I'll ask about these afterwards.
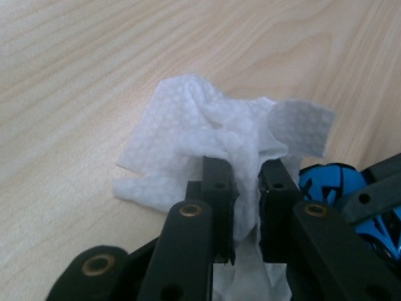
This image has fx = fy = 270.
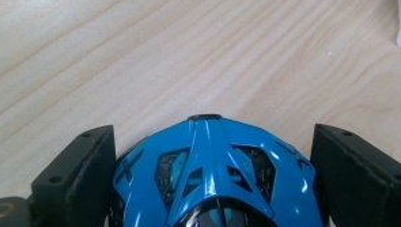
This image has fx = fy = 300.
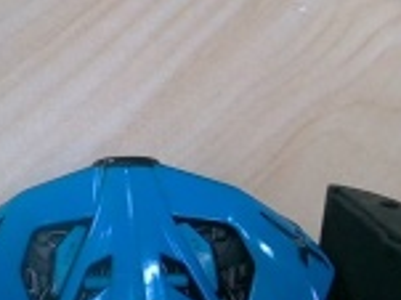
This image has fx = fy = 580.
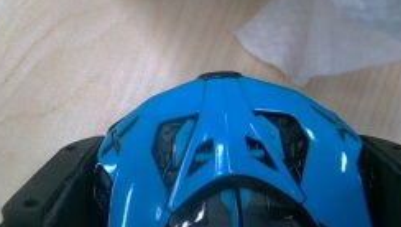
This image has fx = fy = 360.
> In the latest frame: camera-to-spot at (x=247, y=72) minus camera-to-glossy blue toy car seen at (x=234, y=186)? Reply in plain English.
That's about 0.05 m.
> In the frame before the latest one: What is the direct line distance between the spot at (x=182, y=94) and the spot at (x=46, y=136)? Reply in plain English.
That's roughly 0.03 m.
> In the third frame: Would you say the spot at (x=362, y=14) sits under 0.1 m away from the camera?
No
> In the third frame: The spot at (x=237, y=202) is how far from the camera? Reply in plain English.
About 0.09 m from the camera.
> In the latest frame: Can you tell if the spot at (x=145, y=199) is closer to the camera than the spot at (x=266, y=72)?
Yes
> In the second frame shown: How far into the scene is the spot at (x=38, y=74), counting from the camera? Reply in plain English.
About 0.12 m from the camera.
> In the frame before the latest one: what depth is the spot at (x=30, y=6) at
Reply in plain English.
Depth: 0.14 m.
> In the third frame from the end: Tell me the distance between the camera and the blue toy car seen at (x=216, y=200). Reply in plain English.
0.08 m from the camera.
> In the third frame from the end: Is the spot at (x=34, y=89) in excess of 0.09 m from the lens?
Yes
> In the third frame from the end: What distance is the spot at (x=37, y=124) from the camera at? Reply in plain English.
Roughly 0.11 m.
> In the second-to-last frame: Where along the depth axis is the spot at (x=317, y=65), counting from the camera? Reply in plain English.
It's roughly 0.15 m from the lens.
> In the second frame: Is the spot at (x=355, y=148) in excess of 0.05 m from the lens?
Yes
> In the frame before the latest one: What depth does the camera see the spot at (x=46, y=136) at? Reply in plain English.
It's 0.12 m away.
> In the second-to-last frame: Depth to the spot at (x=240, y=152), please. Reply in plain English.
I'd say 0.14 m.
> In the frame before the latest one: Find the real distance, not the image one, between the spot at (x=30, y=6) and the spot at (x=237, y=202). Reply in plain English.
The distance is about 0.08 m.
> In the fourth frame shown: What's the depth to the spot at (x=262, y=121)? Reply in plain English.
0.08 m.
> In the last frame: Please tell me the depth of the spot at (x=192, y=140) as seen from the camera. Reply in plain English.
I'd say 0.08 m.
